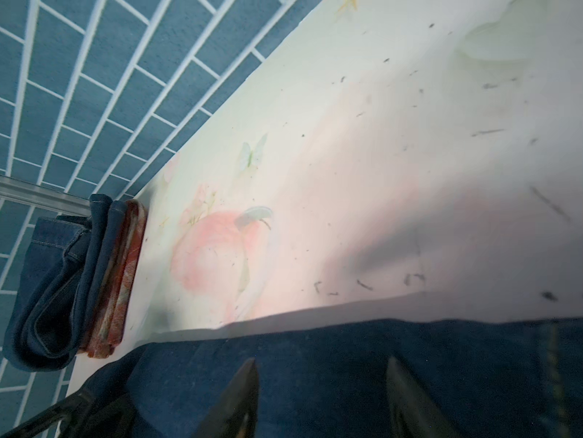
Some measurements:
Q: Would the cloth at pixel x=103, y=338 have to move leftward in the picture to reach its centre?
Options: yes | no
A: no
Q: Which half of the photo, right or left, would you crop off to get rid of the cloth at pixel x=103, y=338?
Options: right | left
A: left
